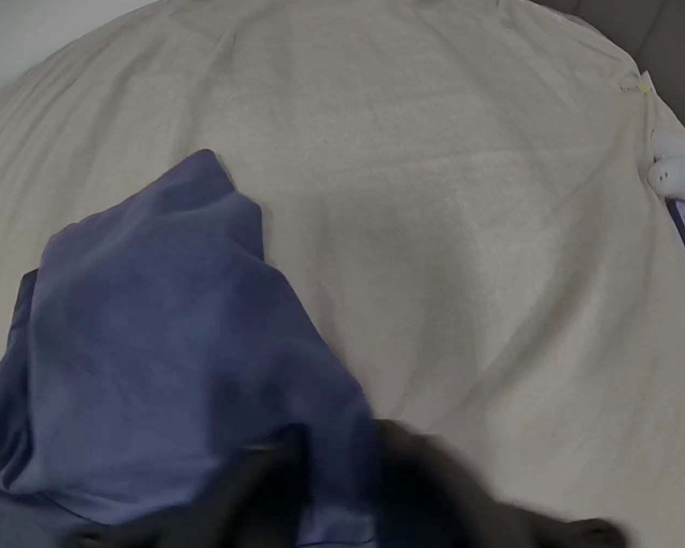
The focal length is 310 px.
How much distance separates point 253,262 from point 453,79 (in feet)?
0.658

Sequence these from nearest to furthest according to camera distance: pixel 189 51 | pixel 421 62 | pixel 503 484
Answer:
pixel 503 484 < pixel 421 62 < pixel 189 51

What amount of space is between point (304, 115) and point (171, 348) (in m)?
0.148

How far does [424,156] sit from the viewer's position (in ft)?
0.514

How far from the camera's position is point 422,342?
0.379 feet

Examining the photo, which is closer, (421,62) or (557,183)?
(557,183)

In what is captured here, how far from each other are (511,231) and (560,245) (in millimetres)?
30

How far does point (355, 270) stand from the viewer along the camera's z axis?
0.128m

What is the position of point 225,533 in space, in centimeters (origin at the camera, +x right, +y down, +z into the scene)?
(-2.5, 5.3, 4.6)

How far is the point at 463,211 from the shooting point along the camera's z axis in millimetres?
141

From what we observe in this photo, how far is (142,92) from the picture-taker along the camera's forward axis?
0.197 m

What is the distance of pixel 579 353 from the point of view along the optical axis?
111 mm

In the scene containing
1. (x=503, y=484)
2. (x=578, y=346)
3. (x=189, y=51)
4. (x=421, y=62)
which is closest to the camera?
(x=503, y=484)

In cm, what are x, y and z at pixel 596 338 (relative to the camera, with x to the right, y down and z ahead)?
(12.2, 2.9, 11.3)

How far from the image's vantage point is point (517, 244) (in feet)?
0.438

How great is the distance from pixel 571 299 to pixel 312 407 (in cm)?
12.7

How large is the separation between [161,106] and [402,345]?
0.231m

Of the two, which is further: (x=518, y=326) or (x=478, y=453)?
(x=518, y=326)

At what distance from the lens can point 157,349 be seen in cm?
10.2

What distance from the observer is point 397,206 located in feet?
0.466

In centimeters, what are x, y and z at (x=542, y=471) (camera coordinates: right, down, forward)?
(8.3, 8.0, 9.2)

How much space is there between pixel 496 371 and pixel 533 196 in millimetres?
100

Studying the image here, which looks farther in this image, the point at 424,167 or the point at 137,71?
the point at 137,71
